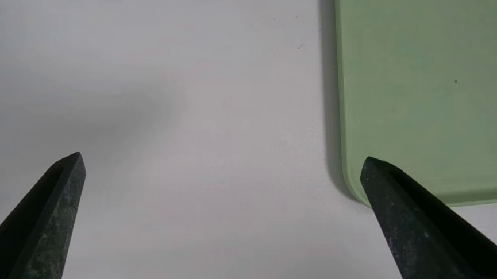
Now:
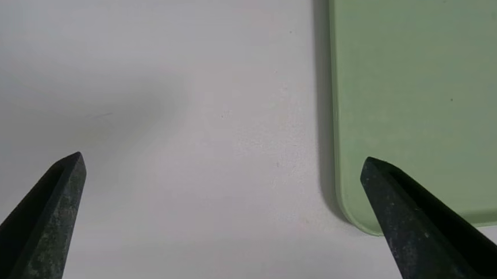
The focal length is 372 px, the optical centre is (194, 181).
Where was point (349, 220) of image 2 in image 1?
[356, 197]
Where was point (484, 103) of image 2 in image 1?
[488, 83]
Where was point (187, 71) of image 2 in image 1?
[198, 53]
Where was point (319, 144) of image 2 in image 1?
[326, 124]
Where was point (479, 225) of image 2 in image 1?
[485, 203]
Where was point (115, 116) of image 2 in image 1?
[129, 96]
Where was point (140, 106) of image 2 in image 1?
[153, 87]
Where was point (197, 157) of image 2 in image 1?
[208, 136]
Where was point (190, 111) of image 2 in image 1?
[201, 91]
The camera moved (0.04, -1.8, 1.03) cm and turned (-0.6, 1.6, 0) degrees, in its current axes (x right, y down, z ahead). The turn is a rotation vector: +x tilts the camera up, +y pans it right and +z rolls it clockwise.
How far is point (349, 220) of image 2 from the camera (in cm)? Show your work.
In image 1: (356, 197)
Lens distortion: small
With the camera's turn undone = (356, 197) rotated by (0.6, -1.6, 0) degrees = (344, 193)
Disparity in y = 193 - 220 = -27 px
Pixels from centre = 193 - 181 = 12 px
Depth = (focal length · move down - pixels from centre · move ahead) / disparity = (372 · (-1.8) - 12 · 1.03) / (-27) = (-669.6 - 12.36) / (-27) = -681.96 / (-27) = 25.3 cm
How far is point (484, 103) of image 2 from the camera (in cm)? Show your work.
In image 1: (488, 83)
Lens distortion: small
With the camera's turn undone = (488, 83) rotated by (0.6, -1.6, 0) degrees = (472, 81)
Disparity in y = 81 - 103 = -22 px
Pixels from centre = 81 - 181 = -100 px
Depth = (focal length · move down - pixels from centre · move ahead) / disparity = (372 · (-1.8) - (-100) · 1.03) / (-22) = (-669.6 - (-103)) / (-22) = -566.6 / (-22) = 25.8 cm
